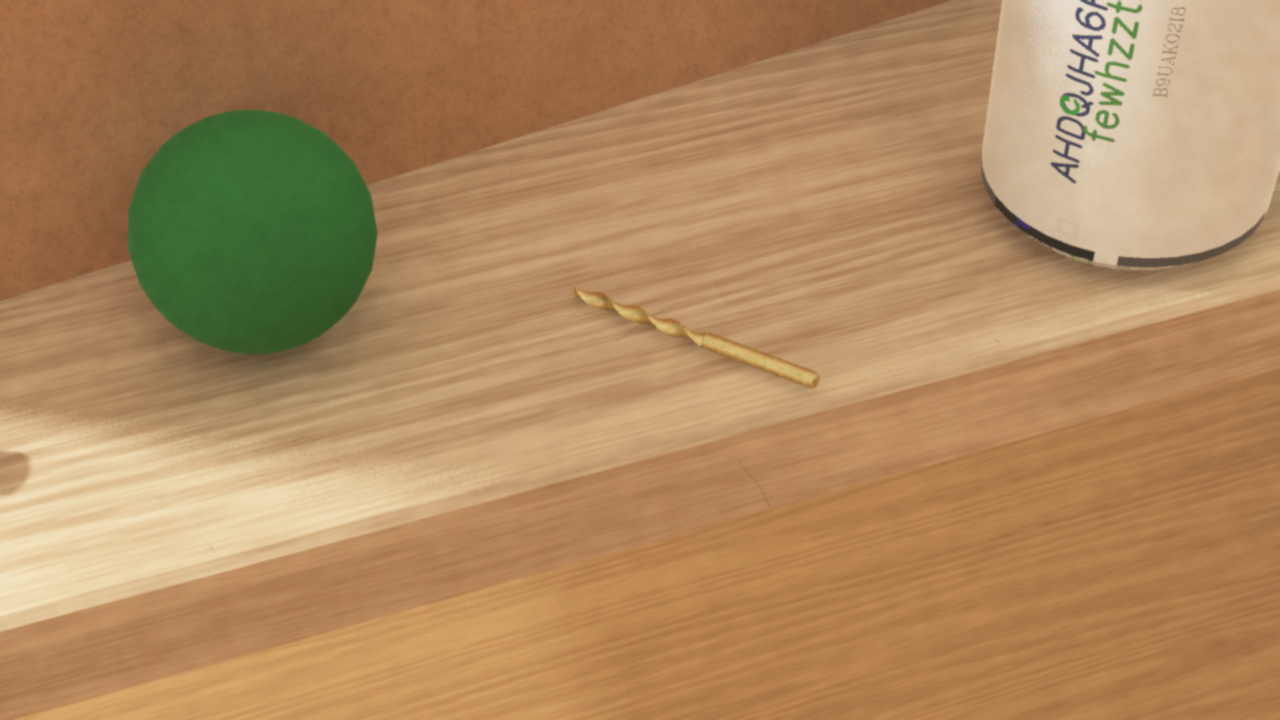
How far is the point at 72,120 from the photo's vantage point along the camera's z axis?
36.1cm

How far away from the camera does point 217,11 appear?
36.1cm

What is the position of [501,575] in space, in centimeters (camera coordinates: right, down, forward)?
(-2.9, 4.4, 35.2)

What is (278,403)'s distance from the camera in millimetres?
354

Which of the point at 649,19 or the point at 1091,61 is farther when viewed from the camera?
the point at 649,19

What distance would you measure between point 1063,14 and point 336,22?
15.5 centimetres

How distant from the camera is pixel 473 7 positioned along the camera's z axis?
389 millimetres

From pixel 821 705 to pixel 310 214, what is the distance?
1089 mm

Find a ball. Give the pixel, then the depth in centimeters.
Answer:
(252, 231), 33.0 centimeters

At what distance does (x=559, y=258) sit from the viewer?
38.5cm

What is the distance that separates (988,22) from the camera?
449 mm

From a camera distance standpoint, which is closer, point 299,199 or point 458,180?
point 299,199

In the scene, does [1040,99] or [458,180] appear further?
[458,180]

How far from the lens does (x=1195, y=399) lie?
1.593 meters

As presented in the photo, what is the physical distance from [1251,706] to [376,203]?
1135 mm

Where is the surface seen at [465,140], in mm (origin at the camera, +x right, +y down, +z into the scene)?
(-42, -53, 412)

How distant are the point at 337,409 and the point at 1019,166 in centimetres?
15.5

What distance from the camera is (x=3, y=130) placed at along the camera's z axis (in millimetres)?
355
